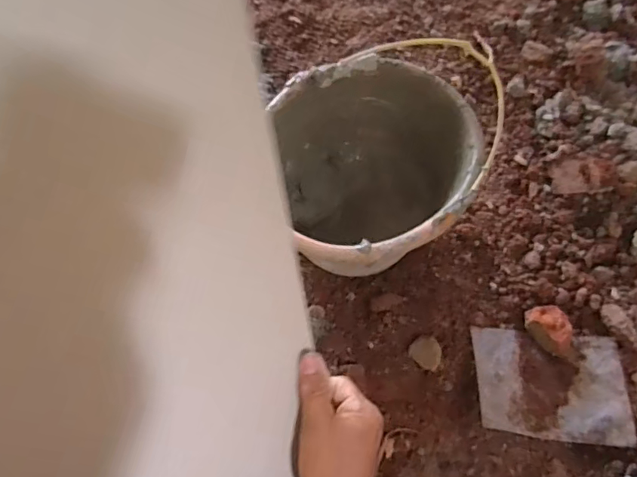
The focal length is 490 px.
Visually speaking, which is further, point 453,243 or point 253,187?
point 453,243

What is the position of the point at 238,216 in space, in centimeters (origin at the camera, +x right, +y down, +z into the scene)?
(-5.8, -1.6, 35.8)

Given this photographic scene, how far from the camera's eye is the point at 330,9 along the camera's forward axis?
39.12 inches

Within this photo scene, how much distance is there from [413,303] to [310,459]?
0.358 metres

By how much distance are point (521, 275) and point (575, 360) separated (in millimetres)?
131

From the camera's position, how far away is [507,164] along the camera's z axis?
32.03 inches

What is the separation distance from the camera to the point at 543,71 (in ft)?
2.990

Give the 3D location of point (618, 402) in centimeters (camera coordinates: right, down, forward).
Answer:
(38.2, 20.9, 62.7)

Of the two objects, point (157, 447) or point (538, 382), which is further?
point (538, 382)

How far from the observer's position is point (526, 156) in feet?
2.677

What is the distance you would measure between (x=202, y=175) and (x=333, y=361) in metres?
0.382

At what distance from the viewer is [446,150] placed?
65.5 centimetres

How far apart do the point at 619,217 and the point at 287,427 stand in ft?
2.088

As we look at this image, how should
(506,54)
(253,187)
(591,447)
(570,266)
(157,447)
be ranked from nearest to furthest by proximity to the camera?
(157,447) → (253,187) → (591,447) → (570,266) → (506,54)

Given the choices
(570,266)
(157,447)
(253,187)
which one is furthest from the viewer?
(570,266)

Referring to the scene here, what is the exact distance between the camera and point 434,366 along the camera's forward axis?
2.073 feet

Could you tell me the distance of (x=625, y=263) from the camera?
71.8 centimetres

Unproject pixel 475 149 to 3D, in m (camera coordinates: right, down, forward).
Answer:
(0.186, -0.106, 0.585)

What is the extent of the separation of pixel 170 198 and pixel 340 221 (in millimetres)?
407

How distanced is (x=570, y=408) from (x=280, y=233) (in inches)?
18.98

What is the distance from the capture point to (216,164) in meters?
0.345

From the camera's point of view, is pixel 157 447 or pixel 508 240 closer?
pixel 157 447

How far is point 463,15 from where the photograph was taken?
985mm
